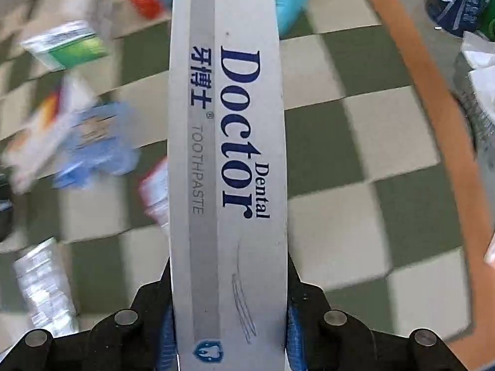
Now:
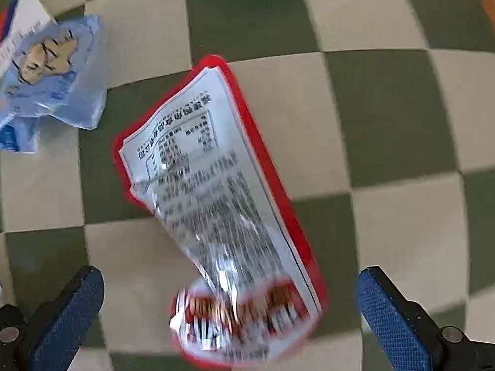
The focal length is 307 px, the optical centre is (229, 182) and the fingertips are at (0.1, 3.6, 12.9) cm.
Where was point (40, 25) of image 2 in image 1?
[88, 106]
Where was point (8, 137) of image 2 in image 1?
[68, 180]
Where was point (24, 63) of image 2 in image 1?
[79, 132]
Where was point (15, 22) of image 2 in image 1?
[70, 101]
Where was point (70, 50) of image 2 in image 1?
[110, 124]
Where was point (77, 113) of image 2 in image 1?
[118, 163]
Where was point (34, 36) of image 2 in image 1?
[85, 114]
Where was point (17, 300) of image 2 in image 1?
[74, 290]
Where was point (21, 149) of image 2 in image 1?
[80, 187]
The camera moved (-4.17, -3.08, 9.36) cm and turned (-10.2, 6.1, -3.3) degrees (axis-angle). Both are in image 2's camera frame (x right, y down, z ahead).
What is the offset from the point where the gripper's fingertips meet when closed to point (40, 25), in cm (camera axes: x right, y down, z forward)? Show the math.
Match in image 1: (88, 106)
Lens distortion: too large to triangulate
Depth by eye ~ 17.0 cm
Right of the camera ~ -13.8 cm
Down from the camera ~ -11.5 cm
From the fingertips = (right, down, depth) - fingertips = (-13.8, -11.5, 17.0) - (0.1, 3.6, 12.9) = (-13.9, -15.1, 4.1) cm
Would closing now pinch that exact spot? no
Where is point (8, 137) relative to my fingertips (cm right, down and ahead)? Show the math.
Match in image 1: (68, 180)
Lens distortion: too large to triangulate
Depth by eye ~ 15.4 cm
Right of the camera ~ -13.9 cm
Down from the camera ~ -2.8 cm
From the fingertips = (right, down, depth) - fingertips = (-13.9, -2.8, 15.4) - (0.1, 3.6, 12.9) = (-14.0, -6.4, 2.5) cm
Would closing now pinch that exact spot? no
